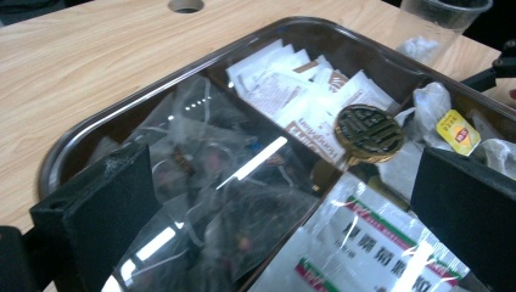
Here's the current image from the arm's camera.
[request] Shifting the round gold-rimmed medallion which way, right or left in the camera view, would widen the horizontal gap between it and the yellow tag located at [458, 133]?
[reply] left
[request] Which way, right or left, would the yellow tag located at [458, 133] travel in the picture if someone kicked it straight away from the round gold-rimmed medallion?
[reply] right
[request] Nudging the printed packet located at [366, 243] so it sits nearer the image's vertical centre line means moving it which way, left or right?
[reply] left
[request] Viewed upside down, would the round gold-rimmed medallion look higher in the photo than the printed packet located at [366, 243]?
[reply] no
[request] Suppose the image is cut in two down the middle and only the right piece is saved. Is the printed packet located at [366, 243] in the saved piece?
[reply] yes
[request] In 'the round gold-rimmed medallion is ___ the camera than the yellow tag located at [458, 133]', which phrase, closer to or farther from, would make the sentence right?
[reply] closer to
